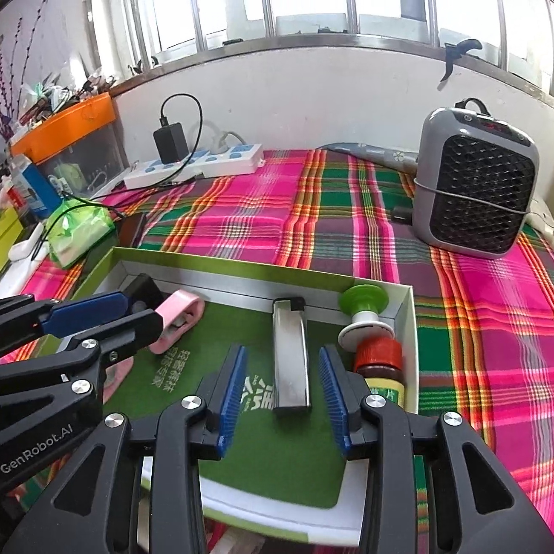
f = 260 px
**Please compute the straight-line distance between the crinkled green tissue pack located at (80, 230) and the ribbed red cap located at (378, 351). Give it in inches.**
12.8 inches.

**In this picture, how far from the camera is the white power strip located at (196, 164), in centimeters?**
36.0 centimeters.

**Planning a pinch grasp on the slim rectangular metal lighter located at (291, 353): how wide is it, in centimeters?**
2.0 centimeters.

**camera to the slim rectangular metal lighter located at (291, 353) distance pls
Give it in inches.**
5.9 inches.

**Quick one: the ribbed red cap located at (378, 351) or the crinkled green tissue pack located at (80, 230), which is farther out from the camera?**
The crinkled green tissue pack.

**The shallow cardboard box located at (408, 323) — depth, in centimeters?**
13.7 centimeters.

